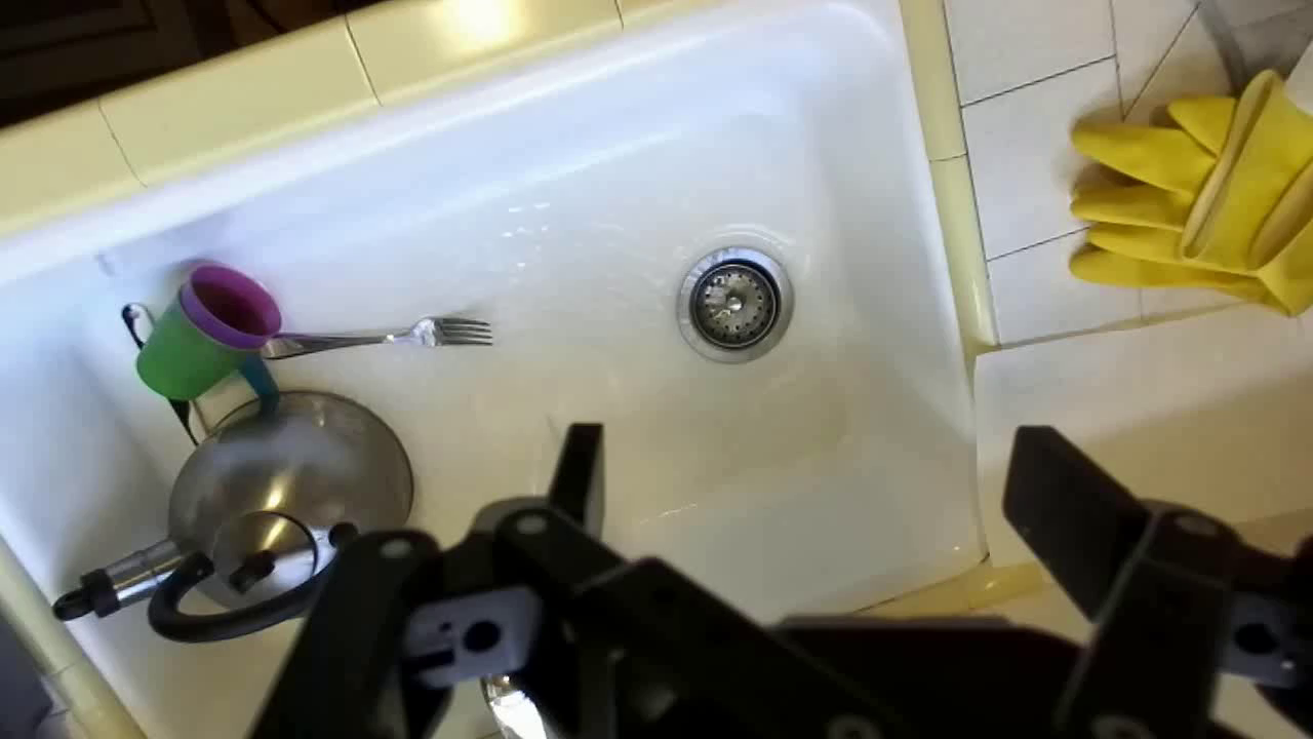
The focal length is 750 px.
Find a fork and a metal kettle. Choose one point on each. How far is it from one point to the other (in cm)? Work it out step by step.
Fork: pixel (435, 332), depth ≈ 68.4 cm
Metal kettle: pixel (299, 480), depth ≈ 60.9 cm
Difference across the image ≈ 15.2 cm
Depth difference = 68.4 - 60.9 = 7.5 cm
Distance = sqrt(difference across the image^2 + depth difference^2) = sqrt(15.2^2 + 7.5^2) = 16.9 cm
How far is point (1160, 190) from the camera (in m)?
0.53
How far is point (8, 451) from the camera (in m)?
0.56
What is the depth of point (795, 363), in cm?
72.9
